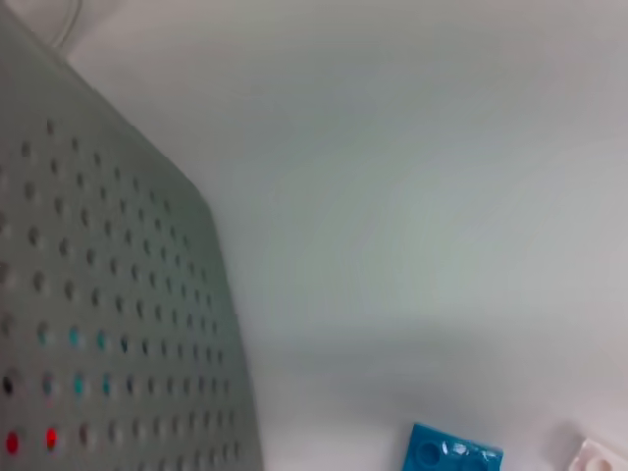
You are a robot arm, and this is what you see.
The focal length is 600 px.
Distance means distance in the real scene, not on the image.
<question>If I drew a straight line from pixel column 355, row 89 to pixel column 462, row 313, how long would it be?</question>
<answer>10.5 centimeters</answer>
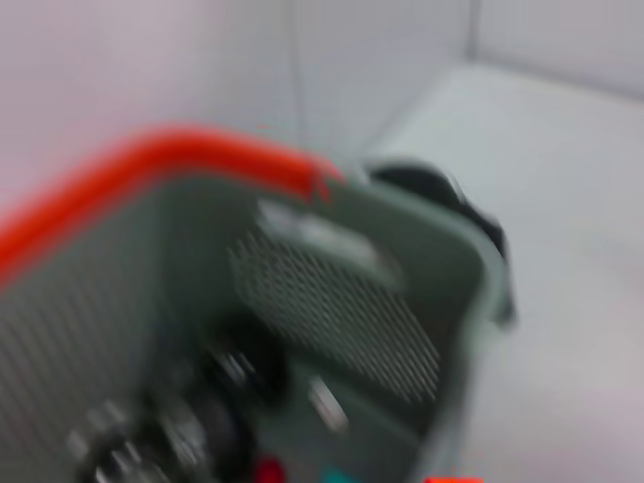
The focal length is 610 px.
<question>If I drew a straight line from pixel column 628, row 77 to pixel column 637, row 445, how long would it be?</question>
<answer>47.7 centimeters</answer>
